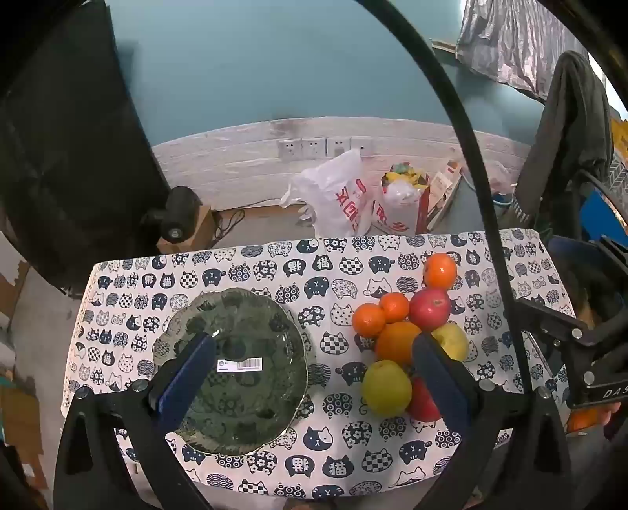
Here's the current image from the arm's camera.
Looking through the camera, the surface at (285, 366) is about 32.1 centimeters away.
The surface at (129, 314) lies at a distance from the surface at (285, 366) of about 34.4 centimeters.
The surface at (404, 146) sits 76.8 centimeters from the camera.
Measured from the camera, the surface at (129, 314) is 38.1 centimeters away.
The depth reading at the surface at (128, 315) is 37.9 centimeters.
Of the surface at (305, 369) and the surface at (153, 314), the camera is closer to the surface at (305, 369).
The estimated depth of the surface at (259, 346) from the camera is 34.7 centimeters.
